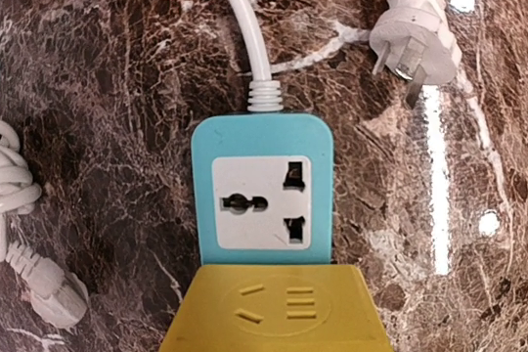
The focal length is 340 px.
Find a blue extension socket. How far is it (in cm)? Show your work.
Location: (249, 152)
Edges: (195, 188), (331, 188)
Size in pixels = 331 - 195 = 136 px
Real size ≈ 4.8 cm
Distance = focal length × real size / size in pixels = 340 × 4.8 / 136 = 12.0 cm
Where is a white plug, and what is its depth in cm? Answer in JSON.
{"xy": [412, 39], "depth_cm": 9.9}
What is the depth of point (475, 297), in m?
0.149
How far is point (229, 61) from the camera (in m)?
0.134
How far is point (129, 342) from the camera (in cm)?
17.9
